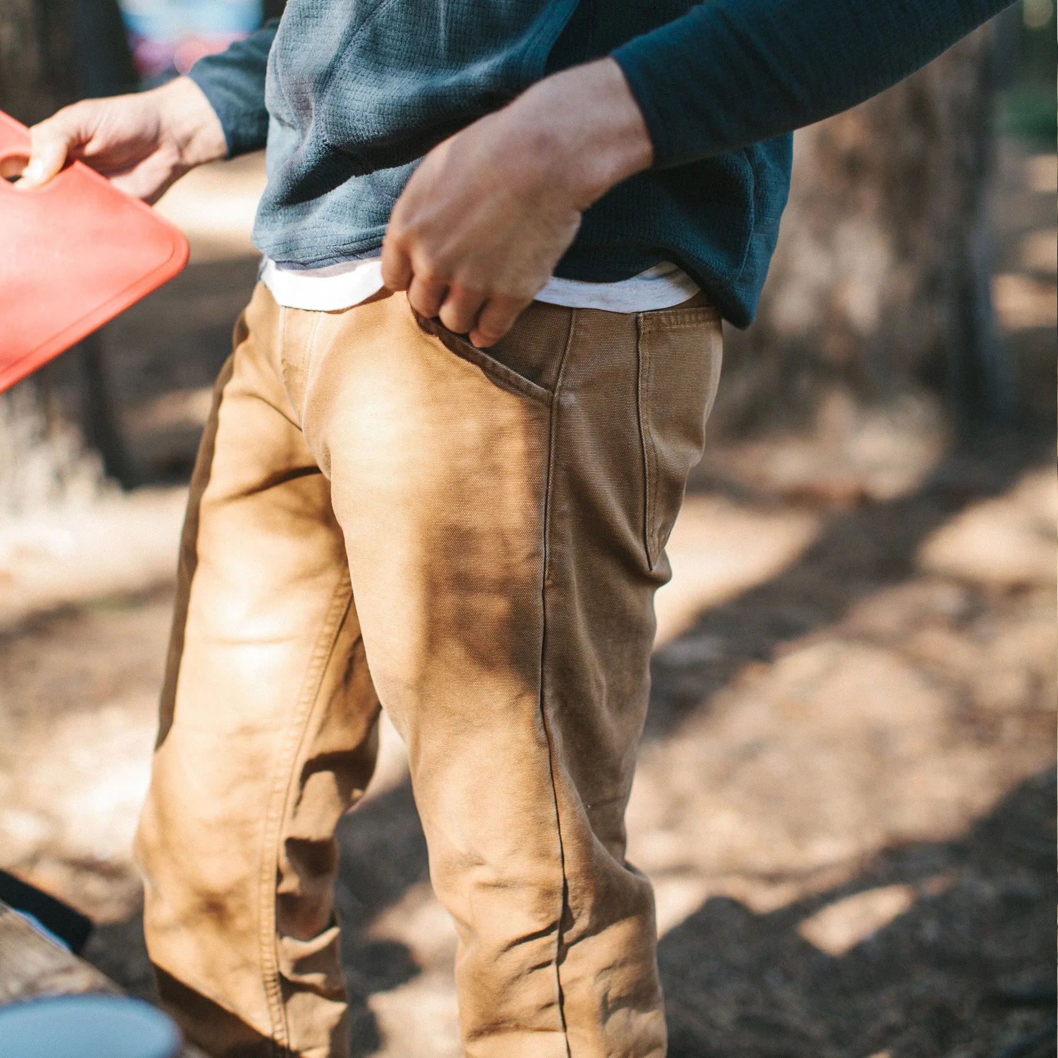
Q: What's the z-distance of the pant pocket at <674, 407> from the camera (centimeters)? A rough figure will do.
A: About 115 centimeters
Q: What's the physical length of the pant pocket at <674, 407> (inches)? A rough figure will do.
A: About 7 inches
